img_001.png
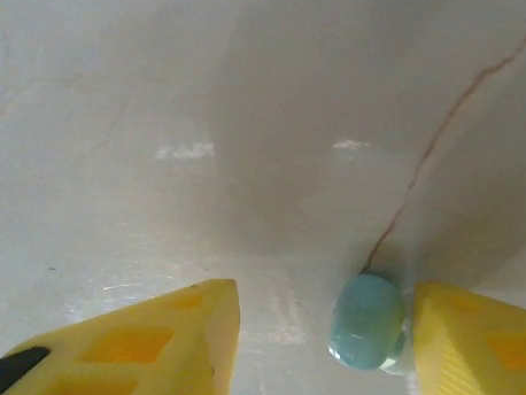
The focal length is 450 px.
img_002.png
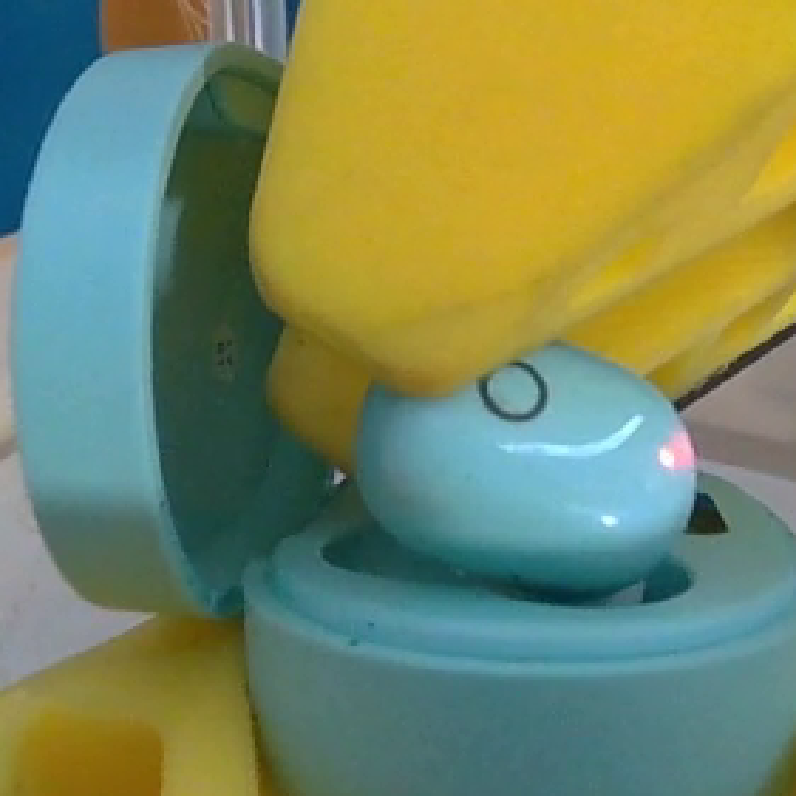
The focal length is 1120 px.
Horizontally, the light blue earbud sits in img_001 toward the right.
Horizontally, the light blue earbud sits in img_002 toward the right.
